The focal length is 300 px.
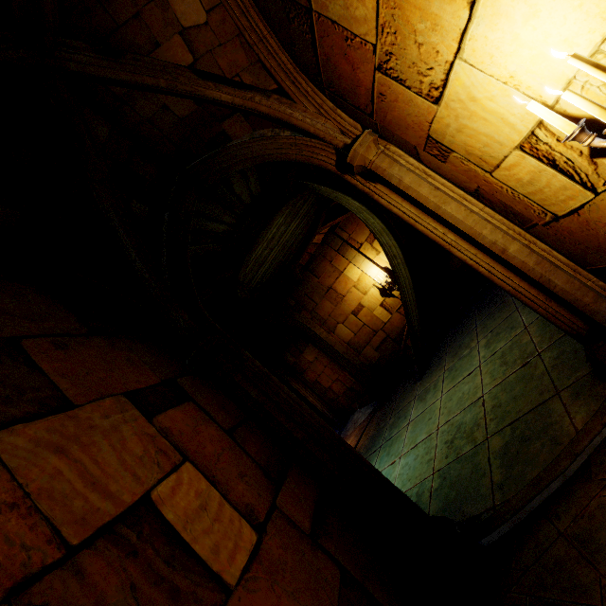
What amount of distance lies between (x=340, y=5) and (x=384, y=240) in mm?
6183

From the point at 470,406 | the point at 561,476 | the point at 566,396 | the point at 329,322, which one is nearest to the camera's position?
the point at 561,476

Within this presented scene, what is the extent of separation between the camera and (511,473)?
3463mm

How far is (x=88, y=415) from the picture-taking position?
2023 mm

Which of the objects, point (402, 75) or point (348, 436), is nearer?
point (402, 75)

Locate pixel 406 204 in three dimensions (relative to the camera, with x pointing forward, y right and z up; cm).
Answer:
(354, 121, 116)

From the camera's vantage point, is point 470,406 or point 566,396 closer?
point 566,396

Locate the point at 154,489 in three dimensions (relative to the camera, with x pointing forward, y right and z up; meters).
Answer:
(1.89, -0.93, -1.16)

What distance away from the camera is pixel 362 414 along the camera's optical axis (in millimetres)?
12305

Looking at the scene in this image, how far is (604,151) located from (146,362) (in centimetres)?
385

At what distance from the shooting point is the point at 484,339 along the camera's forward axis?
695 cm

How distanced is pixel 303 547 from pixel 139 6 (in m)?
4.72

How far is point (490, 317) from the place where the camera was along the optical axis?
7625mm

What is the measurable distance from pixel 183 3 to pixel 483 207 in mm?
3434

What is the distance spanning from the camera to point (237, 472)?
2523 millimetres

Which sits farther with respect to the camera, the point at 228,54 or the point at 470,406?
the point at 470,406

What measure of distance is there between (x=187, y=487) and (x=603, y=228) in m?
3.58

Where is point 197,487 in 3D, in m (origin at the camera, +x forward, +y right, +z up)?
(2.13, -0.74, -1.29)

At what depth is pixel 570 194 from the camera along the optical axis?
2242 millimetres

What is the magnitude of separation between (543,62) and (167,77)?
10.2 feet

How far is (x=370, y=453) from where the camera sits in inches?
322

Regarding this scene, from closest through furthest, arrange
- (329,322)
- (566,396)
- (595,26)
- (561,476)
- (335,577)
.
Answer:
(595,26) → (335,577) → (561,476) → (566,396) → (329,322)

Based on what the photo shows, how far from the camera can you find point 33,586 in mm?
1190
